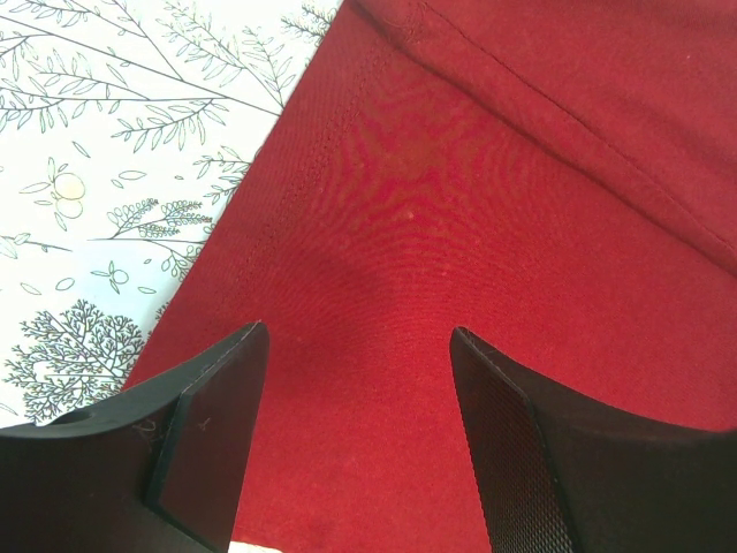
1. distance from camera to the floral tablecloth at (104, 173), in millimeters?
The floral tablecloth at (104, 173) lies at roughly 161mm from the camera.
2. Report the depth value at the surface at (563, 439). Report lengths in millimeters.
The distance between the lens and the surface at (563, 439) is 66mm.
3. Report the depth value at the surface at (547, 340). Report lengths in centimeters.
Measured from the camera, the surface at (547, 340) is 22.0cm away.
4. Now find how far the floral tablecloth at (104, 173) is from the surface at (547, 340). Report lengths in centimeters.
The actual distance between the surface at (547, 340) and the floral tablecloth at (104, 173) is close to 20.5cm.
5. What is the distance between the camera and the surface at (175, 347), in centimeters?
The range from the camera to the surface at (175, 347) is 18.7cm.
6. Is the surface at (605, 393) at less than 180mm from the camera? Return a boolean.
false
